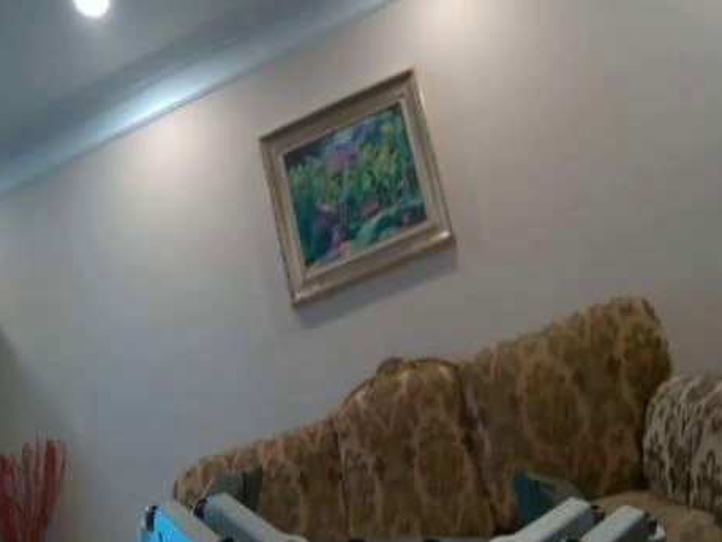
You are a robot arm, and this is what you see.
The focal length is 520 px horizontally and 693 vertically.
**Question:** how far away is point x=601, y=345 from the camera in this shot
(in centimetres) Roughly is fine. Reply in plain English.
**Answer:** The estimated depth of point x=601, y=345 from the camera is 189 centimetres.

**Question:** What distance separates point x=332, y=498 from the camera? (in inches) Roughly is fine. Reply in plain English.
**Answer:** In camera coordinates, point x=332, y=498 has a depth of 78 inches.

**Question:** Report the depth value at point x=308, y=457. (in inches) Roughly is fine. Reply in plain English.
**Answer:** The camera is separated from point x=308, y=457 by 80 inches.

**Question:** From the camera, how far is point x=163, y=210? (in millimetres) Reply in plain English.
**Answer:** In camera coordinates, point x=163, y=210 has a depth of 2579 millimetres.

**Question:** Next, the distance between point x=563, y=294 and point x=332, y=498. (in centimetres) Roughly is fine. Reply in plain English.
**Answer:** Point x=563, y=294 and point x=332, y=498 are 118 centimetres apart.

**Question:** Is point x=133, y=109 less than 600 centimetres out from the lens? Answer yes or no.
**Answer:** Yes

